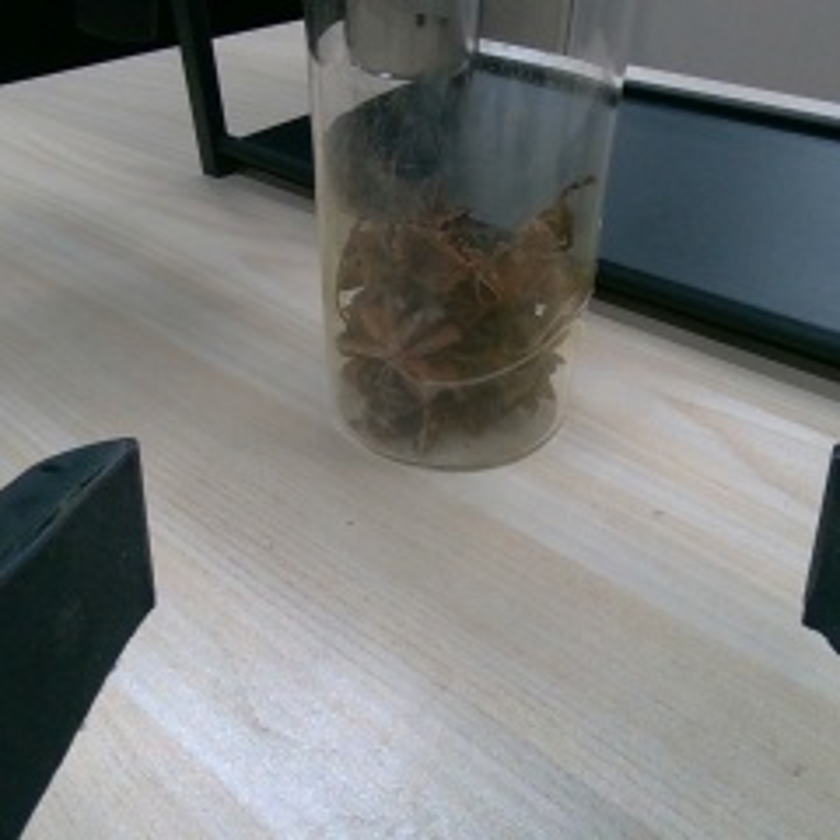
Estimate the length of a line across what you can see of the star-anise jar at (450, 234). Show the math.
Actual size ≈ 6.1 cm
Edges: (323, 234), (596, 234)
Size in pixels = 596 - 323 = 273 px
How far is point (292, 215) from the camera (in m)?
0.31
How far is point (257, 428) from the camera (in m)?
0.20
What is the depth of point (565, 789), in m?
0.13
